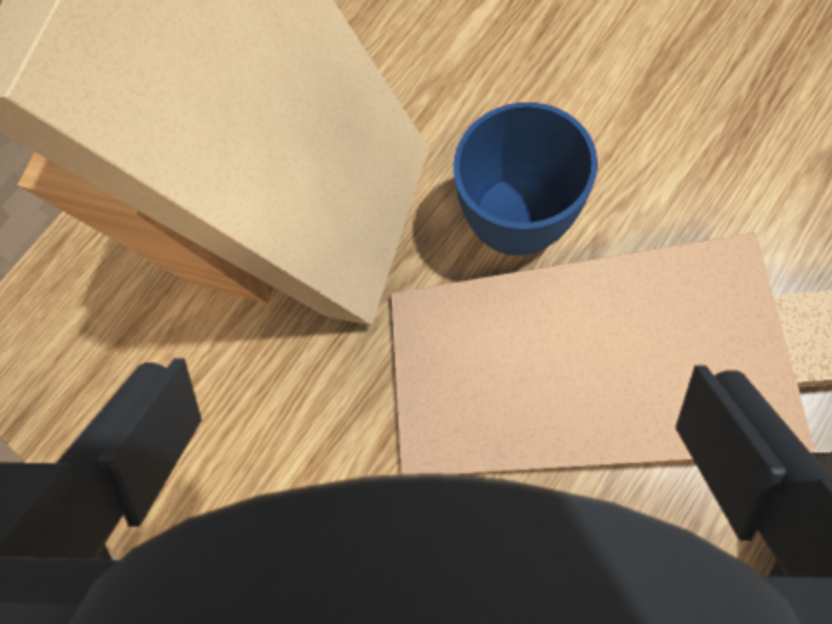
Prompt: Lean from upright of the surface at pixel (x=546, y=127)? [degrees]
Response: about 2°

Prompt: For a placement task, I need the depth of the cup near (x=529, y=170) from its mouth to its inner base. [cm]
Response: about 5.5 cm

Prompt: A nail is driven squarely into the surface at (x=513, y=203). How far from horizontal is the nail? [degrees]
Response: about 90°

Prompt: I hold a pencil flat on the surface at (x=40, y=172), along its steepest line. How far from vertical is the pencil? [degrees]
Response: about 90°

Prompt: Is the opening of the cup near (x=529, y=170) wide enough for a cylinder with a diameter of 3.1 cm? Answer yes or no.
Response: yes

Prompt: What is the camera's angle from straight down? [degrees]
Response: about 17°

